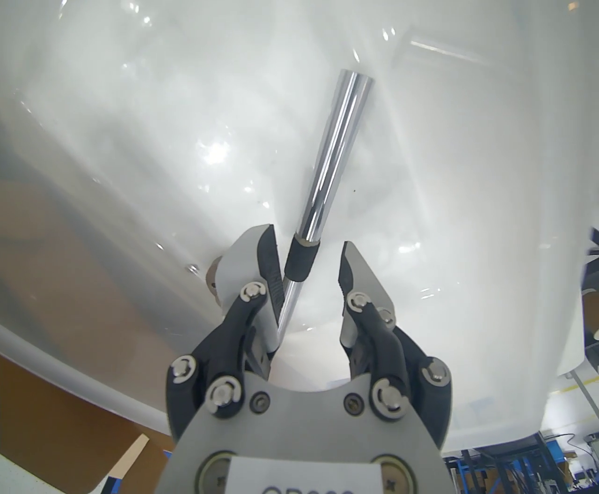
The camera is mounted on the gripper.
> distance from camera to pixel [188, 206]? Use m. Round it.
The depth is 0.17 meters.
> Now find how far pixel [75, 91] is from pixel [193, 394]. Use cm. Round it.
It comes to 18 centimeters.
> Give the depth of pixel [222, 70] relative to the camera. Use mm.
119 millimeters.
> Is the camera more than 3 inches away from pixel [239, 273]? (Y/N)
Y
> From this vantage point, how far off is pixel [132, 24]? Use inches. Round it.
Estimated at 4 inches.
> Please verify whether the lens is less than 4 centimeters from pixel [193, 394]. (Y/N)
N
